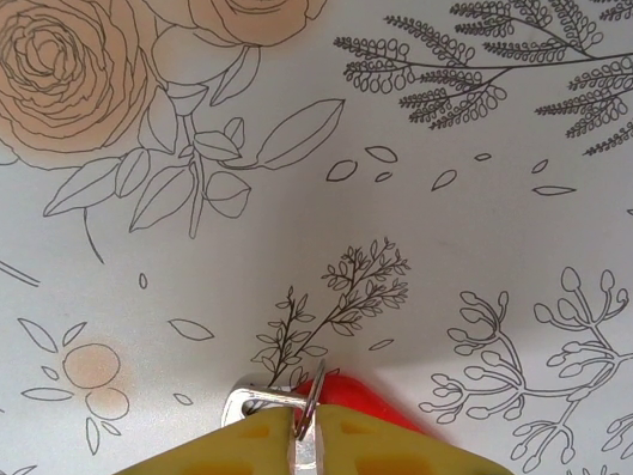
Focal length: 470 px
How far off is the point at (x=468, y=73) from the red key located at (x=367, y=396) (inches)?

Around 2.9 in.

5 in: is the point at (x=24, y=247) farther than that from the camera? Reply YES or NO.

NO

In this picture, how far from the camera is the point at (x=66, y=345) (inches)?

Roughly 4.0 in.

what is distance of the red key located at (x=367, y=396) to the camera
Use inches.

Roughly 4.3 in from the viewpoint.

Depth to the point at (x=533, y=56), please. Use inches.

Looks like 3.7 in.

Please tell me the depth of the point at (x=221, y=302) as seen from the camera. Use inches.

About 4.0 in.

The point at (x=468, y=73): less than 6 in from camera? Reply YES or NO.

YES

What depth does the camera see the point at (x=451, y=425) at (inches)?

The depth is 4.5 in.

